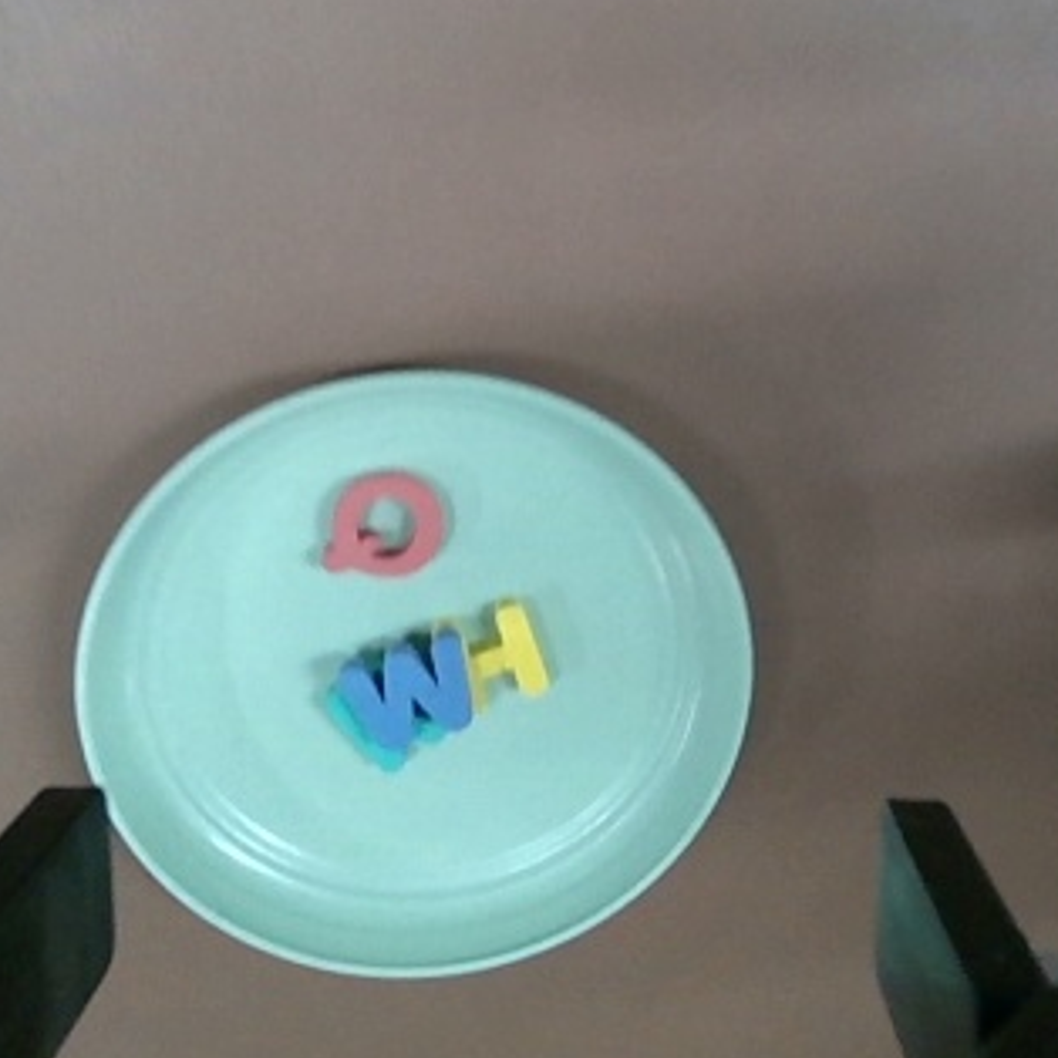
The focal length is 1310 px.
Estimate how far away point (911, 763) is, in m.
0.450
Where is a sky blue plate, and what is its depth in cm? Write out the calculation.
Position in the image: (527, 827)
Endpoints: (79, 673), (749, 673)
Span in pixels = 749 - 79 = 670 px
Physical span: about 19.8 cm
Depth = focal length * physical span / span in pixels = 1310 * 19.8 / 670 = 38.7 cm
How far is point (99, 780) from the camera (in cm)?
38.0
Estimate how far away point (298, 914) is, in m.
0.414
